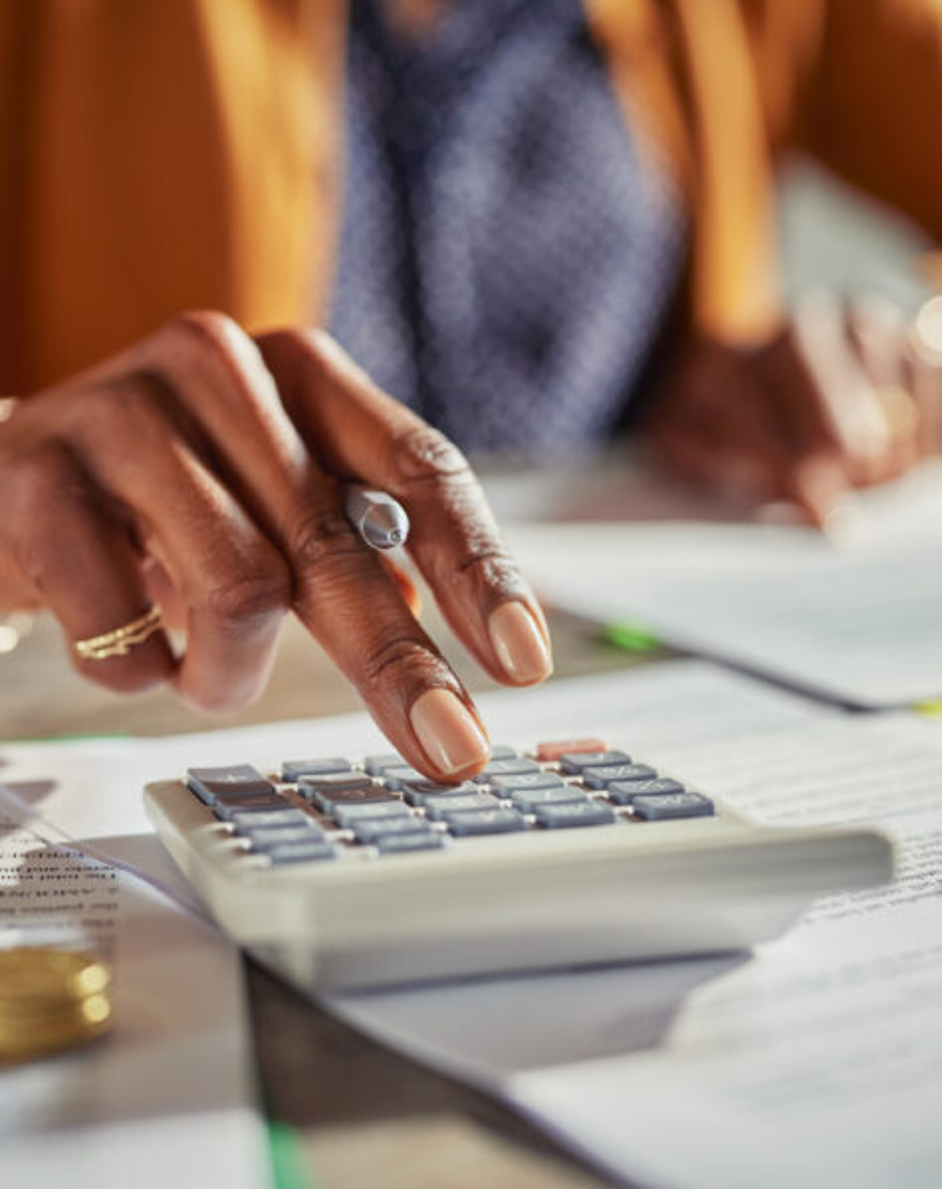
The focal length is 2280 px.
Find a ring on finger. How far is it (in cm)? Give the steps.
Pixel: (121, 637)
Opposite edges: (80, 654), (161, 617)
Apparent span = sqrt((161 - 80)^2 + (654 - 617)^2) = 89 px
Actual span: about 1.9 cm
Depth = focal length * actual span / apparent span = 2280 * 1.9 / 89 = 48.7 cm
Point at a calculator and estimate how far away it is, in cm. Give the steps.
Pixel: (490, 864)
Opposite edges: (175, 859), (889, 870)
Apparent span = sqrt((889 - 175)^2 + (870 - 859)^2) = 714 px
Actual span: about 11.5 cm
Depth = focal length * actual span / apparent span = 2280 * 11.5 / 714 = 36.7 cm
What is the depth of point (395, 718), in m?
0.420
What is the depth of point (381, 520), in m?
0.455
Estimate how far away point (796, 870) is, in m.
0.368
